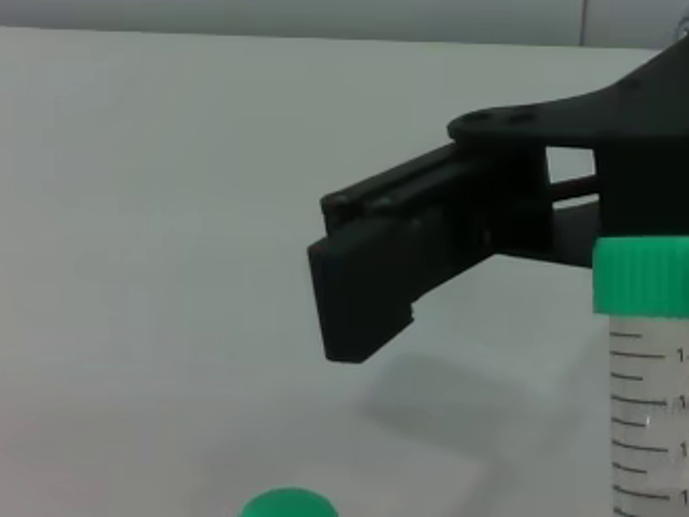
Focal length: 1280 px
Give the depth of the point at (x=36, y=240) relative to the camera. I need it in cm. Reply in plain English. From where the picture was taken, the point at (x=36, y=240) is about 56.0 cm away.
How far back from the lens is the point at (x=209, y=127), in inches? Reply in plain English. Looking through the camera, the point at (x=209, y=127) is about 25.9 in away.
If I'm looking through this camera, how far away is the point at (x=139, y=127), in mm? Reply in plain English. The distance between the lens and the point at (x=139, y=127) is 656 mm.
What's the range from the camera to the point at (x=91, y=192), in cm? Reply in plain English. The depth of the point at (x=91, y=192) is 59.7 cm.
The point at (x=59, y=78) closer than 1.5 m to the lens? Yes
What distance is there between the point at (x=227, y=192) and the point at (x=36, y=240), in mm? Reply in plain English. The point at (x=36, y=240) lies at a distance from the point at (x=227, y=192) of about 91 mm.
